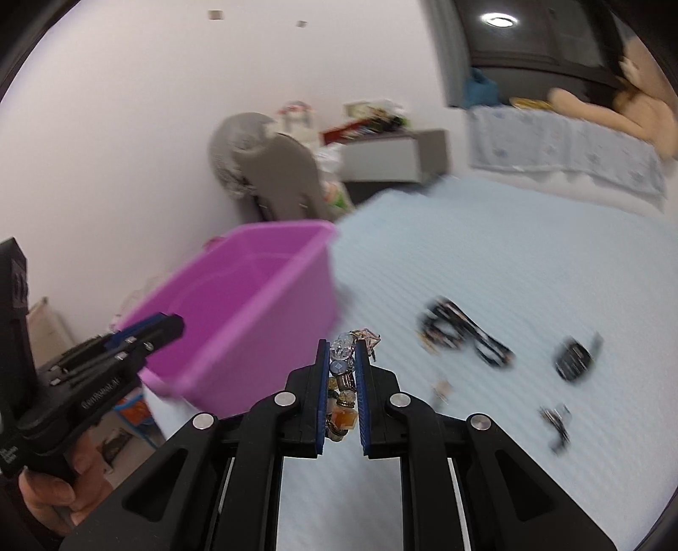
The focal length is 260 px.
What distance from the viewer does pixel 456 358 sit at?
0.37 m

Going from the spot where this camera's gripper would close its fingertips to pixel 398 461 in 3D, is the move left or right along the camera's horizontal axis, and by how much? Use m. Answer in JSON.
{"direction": "right", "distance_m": 0.069}

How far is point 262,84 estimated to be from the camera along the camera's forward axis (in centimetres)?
122.1

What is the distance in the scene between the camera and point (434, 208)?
0.86m

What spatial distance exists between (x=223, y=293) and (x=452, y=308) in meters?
0.43

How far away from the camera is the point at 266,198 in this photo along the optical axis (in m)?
1.10

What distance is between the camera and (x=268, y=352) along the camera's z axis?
30.8cm

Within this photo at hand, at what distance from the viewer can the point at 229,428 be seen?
0.226ft

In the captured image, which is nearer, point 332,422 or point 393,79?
point 332,422

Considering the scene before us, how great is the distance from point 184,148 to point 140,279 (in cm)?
72.1

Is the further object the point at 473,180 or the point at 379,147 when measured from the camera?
the point at 473,180

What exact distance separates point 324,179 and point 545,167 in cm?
104.3

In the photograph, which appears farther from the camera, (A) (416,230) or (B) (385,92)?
(B) (385,92)

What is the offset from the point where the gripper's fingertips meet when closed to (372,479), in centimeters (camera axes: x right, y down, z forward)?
(3.7, 19.1, 12.1)

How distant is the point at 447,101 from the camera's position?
979 millimetres

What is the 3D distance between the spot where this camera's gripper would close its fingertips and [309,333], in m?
0.28

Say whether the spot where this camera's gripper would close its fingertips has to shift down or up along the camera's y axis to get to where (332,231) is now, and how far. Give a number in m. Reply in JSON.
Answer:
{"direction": "up", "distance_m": 0.126}

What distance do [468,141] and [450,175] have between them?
0.701ft

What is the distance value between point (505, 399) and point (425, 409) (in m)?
0.32

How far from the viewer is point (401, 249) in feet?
2.18

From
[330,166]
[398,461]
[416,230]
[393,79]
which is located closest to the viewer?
[398,461]

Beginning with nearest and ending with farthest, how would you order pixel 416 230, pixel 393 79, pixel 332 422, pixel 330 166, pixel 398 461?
pixel 332 422 < pixel 398 461 < pixel 416 230 < pixel 330 166 < pixel 393 79

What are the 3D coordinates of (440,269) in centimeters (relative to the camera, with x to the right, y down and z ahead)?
(22.9, -4.6, 56.4)

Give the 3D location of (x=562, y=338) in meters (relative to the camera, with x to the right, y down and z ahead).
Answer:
(0.388, 0.086, 0.328)

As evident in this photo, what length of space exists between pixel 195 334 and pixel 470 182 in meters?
1.25

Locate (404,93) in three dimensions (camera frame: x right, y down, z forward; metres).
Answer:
(0.339, -1.032, 1.060)

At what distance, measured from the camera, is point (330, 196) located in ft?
3.25
